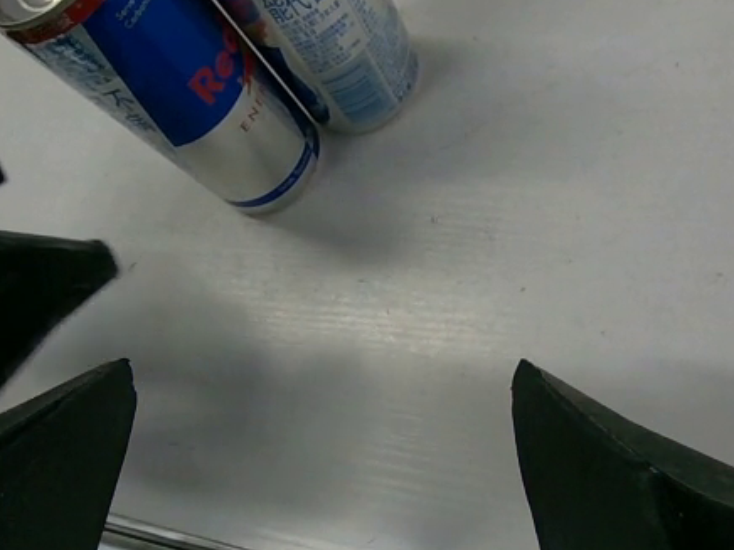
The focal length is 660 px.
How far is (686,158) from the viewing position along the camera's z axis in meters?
0.234

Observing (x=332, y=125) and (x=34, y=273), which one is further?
(x=332, y=125)

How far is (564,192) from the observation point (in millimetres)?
246

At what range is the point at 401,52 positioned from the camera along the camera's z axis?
10.15 inches

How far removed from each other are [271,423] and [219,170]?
10.0 cm

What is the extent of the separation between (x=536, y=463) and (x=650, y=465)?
0.044 m

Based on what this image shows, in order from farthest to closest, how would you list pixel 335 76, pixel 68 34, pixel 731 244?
pixel 335 76
pixel 731 244
pixel 68 34

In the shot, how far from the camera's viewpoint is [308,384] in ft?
0.849

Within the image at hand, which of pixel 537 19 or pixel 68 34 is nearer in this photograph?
pixel 68 34

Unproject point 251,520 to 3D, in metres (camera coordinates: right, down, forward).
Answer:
(-0.045, 0.095, 0.251)

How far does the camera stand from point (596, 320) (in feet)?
0.749

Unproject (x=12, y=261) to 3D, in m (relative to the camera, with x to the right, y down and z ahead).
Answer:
(-0.098, -0.004, 0.179)

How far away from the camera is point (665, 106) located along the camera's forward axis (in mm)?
242

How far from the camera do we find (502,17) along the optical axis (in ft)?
0.909

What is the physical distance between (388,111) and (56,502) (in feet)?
0.668

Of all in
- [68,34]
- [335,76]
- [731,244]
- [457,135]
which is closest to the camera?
[68,34]

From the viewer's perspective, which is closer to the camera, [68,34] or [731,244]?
[68,34]

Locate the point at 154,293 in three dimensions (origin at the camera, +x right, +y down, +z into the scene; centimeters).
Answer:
(-9.7, 0.9, 29.9)

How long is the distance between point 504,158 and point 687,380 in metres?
0.103

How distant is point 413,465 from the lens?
23.5 cm

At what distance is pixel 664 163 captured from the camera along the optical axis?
0.774 ft

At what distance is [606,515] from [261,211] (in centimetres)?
21.4

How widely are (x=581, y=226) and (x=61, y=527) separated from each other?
0.193 m
